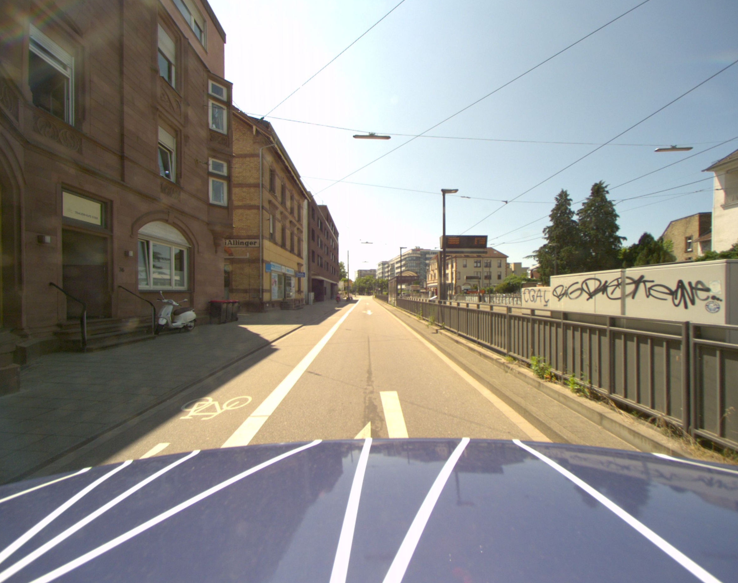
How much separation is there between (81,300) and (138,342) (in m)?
1.97

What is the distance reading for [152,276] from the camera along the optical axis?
1009 centimetres

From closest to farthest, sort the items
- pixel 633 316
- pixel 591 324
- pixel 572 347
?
pixel 633 316, pixel 591 324, pixel 572 347

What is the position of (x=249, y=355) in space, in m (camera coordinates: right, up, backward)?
(-3.16, -1.70, -7.57)

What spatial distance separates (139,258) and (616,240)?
162ft

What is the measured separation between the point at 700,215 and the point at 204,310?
198 feet

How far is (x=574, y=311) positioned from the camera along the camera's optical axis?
3.48 m

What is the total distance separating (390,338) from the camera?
32.9ft

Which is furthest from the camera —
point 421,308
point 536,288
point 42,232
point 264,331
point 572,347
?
point 536,288

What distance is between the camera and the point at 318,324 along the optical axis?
15293 mm

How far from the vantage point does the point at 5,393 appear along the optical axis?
3.97 m

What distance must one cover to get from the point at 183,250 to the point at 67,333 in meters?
5.51

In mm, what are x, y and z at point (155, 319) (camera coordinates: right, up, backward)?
(-6706, -896, -9002)

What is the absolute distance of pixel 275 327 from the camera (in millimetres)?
13238

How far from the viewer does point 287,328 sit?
1312 cm

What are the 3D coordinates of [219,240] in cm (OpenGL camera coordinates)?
(-708, 242, -1363)

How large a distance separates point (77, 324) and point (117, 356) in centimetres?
227

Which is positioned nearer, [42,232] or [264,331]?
[42,232]

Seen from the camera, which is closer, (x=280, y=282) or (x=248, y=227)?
(x=248, y=227)

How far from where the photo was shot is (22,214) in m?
6.02

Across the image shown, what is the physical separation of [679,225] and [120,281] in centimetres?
6403

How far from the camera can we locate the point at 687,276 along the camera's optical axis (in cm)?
2214
